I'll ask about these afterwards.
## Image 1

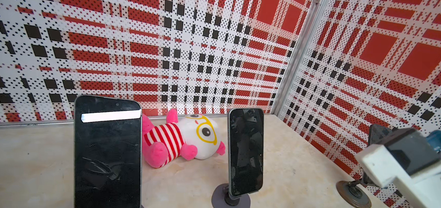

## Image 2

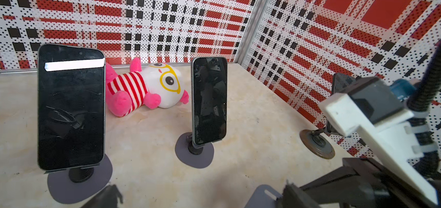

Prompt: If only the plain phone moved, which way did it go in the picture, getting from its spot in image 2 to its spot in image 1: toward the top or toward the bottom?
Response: toward the bottom

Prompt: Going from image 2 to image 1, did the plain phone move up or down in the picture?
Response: down

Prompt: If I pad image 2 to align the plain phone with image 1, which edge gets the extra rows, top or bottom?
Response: top

